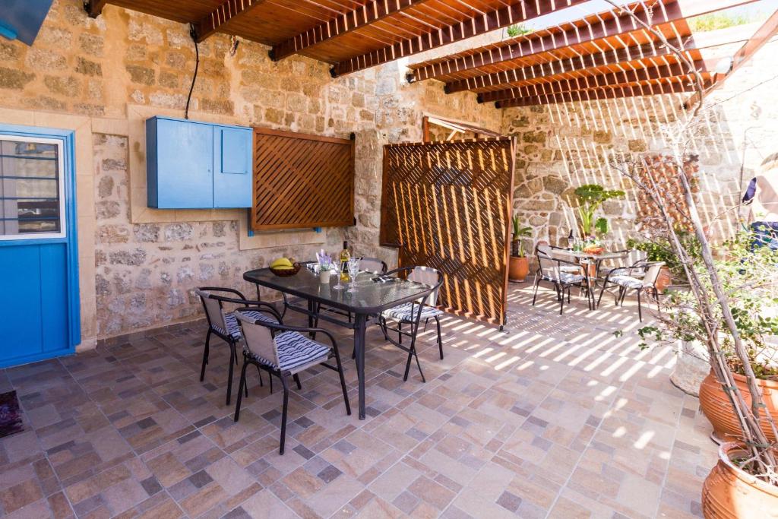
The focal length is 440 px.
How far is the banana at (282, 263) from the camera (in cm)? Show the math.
Edges: (269, 264), (293, 264)
Physical size ≈ 21.9 cm
Apparent size = 293 - 269 = 24 px
Depth = focal length × physical size / apparent size = 440 × 21.9 / 24 = 401.5 cm
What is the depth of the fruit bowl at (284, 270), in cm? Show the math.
Edges: (269, 270), (300, 266)
Physical size ≈ 28.2 cm
Apparent size = √((300 - 269)² + (270 - 266)²) = 31 px
Depth = focal length × physical size / apparent size = 440 × 28.2 / 31 = 400.3 cm
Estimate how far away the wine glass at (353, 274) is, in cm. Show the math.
Edges: (353, 257), (353, 291)
Physical size ≈ 27.7 cm
Apparent size = 291 - 257 = 34 px
Depth = focal length × physical size / apparent size = 440 × 27.7 / 34 = 358.5 cm
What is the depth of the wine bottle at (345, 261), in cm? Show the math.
Edges: (346, 241), (344, 281)
Physical size ≈ 37.7 cm
Apparent size = √((346 - 344)² + (281 - 241)²) = 40 px
Depth = focal length × physical size / apparent size = 440 × 37.7 / 40 = 414.7 cm
